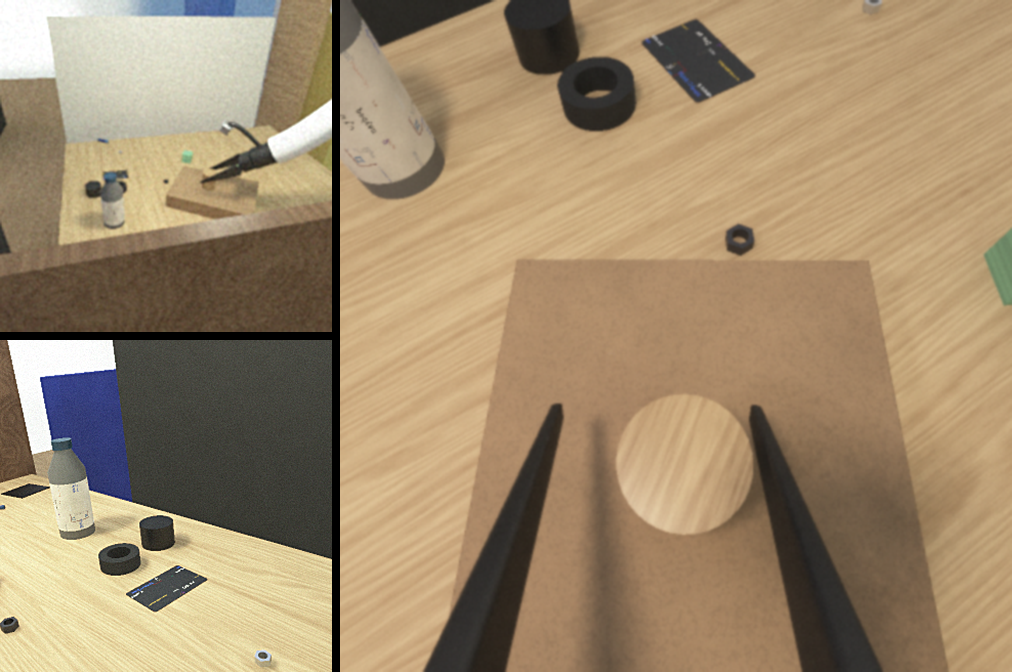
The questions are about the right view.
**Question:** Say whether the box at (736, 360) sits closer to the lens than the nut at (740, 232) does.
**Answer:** Yes.

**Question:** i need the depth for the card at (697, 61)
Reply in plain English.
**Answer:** The z-distance from the camera to the card at (697, 61) is 34.9 cm.

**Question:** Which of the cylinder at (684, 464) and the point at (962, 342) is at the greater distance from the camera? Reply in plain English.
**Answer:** Of the cylinder at (684, 464) and the point at (962, 342), the one farther from the camera is the point at (962, 342).

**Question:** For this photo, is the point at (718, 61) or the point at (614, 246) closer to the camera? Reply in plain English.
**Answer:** Out of the point at (718, 61) and the point at (614, 246), closest to the camera is the point at (614, 246).

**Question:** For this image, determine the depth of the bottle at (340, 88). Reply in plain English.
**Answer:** The bottle at (340, 88) is at a depth of 22.7 cm.

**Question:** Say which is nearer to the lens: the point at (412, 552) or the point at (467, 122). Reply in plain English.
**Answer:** When the point at (412, 552) and the point at (467, 122) are compared by distance to the camera, the closer is the point at (412, 552).

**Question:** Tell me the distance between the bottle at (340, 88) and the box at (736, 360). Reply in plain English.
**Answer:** The real-world distance between the bottle at (340, 88) and the box at (736, 360) is approximately 24.8 cm.

